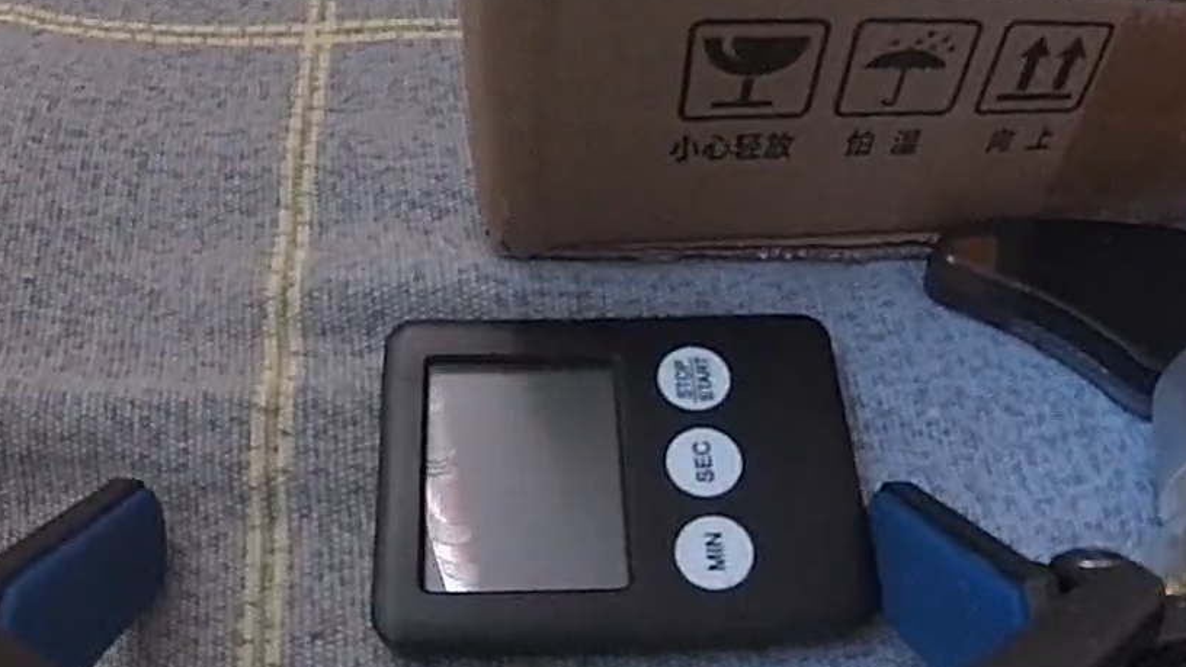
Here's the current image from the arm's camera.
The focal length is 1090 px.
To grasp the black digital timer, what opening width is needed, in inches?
2.7 inches
